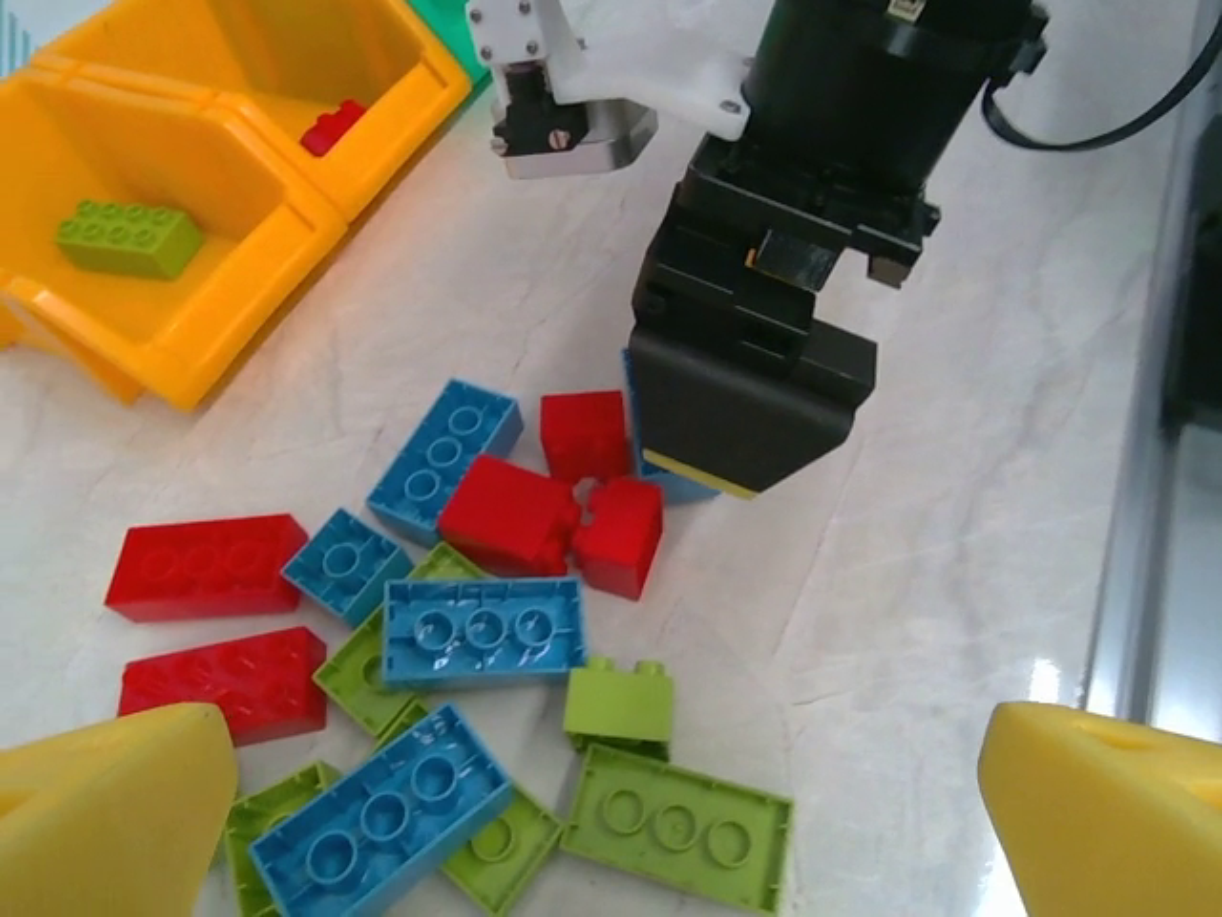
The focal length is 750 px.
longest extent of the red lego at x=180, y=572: 2.5 inches
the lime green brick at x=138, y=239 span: 2.7 inches
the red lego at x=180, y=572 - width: 1.4 inches
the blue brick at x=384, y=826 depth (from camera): 8.2 inches
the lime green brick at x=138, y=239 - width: 1.4 inches
